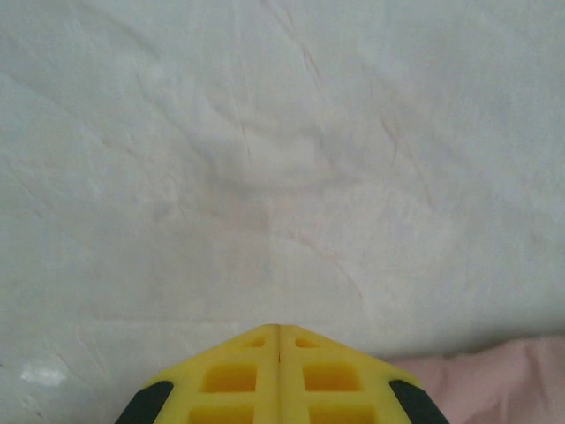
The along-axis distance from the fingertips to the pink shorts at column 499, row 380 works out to 5.5 centimeters.
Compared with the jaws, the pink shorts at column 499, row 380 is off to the right.
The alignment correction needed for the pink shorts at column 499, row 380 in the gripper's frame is 11.5 centimeters to the right and 8.5 centimeters down.
